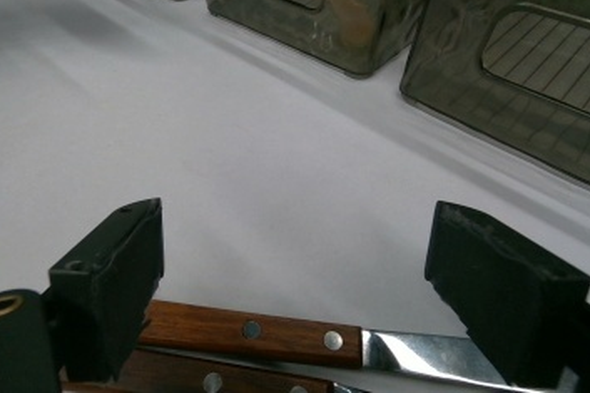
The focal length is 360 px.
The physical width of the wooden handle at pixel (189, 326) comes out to 1.4 centimetres.
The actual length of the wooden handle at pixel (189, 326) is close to 7.0 centimetres.
